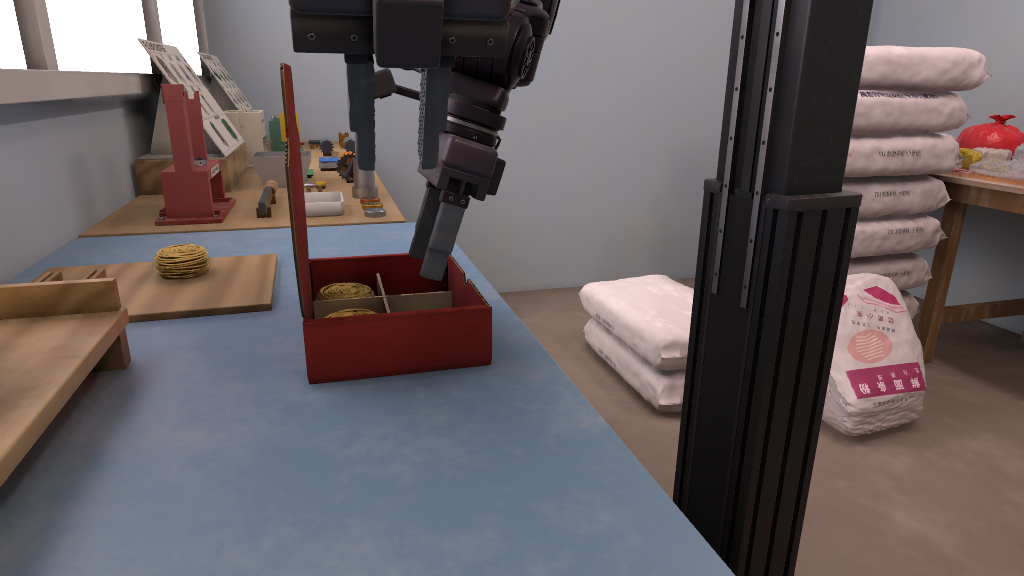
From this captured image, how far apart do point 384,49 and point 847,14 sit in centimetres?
61.4

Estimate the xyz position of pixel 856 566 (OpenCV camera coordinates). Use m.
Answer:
(0.786, 0.635, 1.465)

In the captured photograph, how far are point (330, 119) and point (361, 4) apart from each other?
8.916ft

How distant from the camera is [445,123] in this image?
0.391 meters

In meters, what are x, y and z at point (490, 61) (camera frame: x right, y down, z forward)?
(-0.019, -0.201, 0.571)

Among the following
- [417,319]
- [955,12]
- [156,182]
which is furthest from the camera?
[955,12]

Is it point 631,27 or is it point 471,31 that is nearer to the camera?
point 471,31

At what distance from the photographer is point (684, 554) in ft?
1.239

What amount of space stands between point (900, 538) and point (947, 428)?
69.8 centimetres

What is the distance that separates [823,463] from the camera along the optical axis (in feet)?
6.112

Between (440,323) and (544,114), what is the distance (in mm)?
2680

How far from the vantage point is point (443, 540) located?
0.387 m

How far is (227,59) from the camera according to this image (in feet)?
8.788

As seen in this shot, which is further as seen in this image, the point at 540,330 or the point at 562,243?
the point at 562,243

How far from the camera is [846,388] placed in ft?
6.375

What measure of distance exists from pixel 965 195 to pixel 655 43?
60.61 inches

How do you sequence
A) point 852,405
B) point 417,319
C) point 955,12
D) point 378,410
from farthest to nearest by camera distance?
point 955,12
point 852,405
point 417,319
point 378,410

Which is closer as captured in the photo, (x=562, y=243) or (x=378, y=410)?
(x=378, y=410)

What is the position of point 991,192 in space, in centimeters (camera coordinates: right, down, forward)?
(163.6, -32.6, 219.1)

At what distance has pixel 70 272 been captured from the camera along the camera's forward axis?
871 mm

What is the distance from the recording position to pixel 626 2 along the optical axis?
10.066ft

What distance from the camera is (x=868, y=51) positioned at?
2.034 m

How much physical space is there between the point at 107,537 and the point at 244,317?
382 mm
